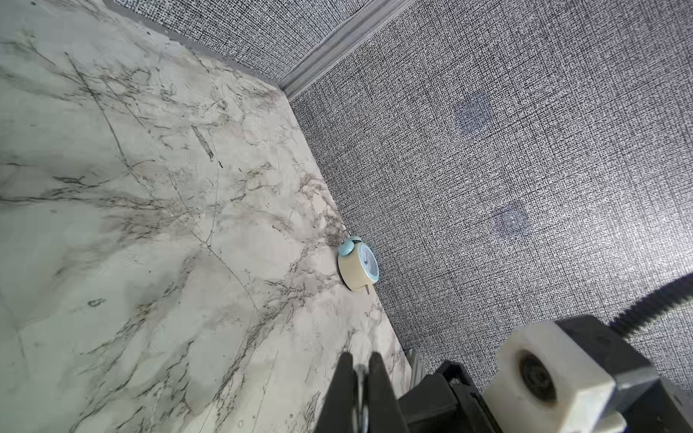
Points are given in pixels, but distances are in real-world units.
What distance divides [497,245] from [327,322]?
1.373 feet

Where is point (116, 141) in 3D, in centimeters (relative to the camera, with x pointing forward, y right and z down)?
(24.5, -21.3, -6.4)

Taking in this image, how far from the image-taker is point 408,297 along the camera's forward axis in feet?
2.126

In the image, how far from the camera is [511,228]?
539 mm

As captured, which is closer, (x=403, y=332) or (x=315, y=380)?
(x=315, y=380)

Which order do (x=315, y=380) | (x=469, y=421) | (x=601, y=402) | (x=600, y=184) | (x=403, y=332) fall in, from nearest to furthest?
1. (x=601, y=402)
2. (x=469, y=421)
3. (x=315, y=380)
4. (x=600, y=184)
5. (x=403, y=332)

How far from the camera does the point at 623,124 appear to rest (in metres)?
0.446

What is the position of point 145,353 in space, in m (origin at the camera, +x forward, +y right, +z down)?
(0.198, -0.155, 0.099)

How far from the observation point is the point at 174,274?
0.238 metres

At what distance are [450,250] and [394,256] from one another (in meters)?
0.138

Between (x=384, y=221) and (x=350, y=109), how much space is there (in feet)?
0.895

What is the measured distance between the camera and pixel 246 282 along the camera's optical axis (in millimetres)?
301

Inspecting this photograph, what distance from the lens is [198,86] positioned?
0.367 m

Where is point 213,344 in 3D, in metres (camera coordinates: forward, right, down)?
(0.241, -0.126, 0.115)

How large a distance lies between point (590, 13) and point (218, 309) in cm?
73.7

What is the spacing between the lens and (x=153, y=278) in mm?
223

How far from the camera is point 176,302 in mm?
230

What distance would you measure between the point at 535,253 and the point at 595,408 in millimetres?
544

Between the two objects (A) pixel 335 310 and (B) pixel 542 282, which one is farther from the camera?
(B) pixel 542 282

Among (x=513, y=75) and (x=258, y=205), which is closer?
(x=258, y=205)

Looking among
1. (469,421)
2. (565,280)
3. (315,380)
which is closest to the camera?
(469,421)

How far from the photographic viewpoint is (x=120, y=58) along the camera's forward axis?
28.4 centimetres

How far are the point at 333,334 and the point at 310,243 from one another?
0.479 feet
